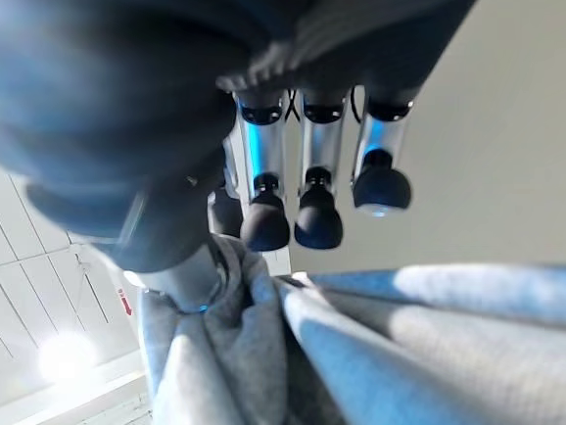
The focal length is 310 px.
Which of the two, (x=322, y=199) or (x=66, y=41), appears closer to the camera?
(x=66, y=41)

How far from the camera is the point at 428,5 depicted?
65 mm

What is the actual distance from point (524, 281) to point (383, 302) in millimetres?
35

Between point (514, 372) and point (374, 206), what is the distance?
6.9cm

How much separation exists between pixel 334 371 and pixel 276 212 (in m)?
0.072

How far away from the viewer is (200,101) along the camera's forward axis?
0.207 feet

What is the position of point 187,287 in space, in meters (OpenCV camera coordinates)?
(-0.032, 0.025, 0.100)

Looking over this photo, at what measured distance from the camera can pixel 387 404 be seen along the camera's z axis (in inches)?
2.35

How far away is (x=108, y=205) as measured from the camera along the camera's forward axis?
0.073m

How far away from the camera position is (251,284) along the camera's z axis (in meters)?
0.112

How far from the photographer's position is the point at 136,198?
73mm

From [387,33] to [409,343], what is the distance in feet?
0.238

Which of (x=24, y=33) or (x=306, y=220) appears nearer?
(x=24, y=33)

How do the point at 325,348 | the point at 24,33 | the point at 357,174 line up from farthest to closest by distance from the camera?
the point at 357,174 → the point at 325,348 → the point at 24,33

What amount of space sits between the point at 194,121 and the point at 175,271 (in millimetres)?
51

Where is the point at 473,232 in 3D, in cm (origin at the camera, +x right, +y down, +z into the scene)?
(32.0, 3.5, 52.4)

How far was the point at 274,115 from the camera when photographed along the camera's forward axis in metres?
0.126

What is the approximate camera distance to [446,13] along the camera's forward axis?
0.223ft

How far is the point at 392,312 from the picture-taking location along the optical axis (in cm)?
8.6

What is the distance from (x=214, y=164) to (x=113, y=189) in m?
0.024

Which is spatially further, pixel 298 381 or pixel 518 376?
pixel 298 381

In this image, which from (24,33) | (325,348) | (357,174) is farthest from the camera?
(357,174)

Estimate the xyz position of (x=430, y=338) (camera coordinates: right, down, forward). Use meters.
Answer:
(0.036, 0.031, 0.074)
